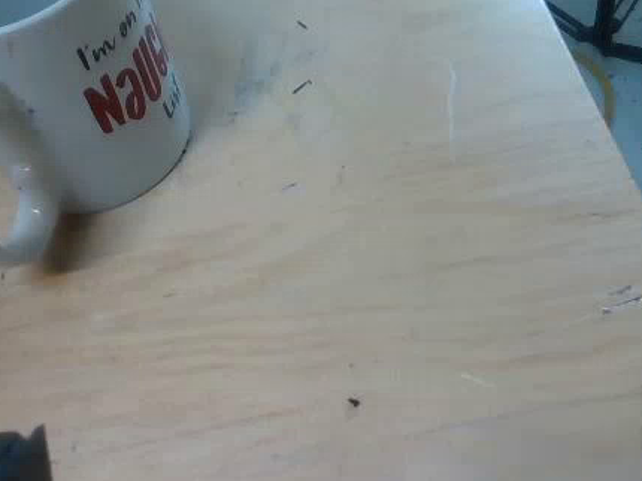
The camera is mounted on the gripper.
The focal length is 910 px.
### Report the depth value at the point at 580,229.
32.3 centimetres

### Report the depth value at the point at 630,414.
28.1 centimetres

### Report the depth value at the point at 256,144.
36.9 centimetres

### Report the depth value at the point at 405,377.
30.0 centimetres

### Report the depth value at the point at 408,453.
28.5 centimetres

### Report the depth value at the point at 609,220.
32.3 centimetres

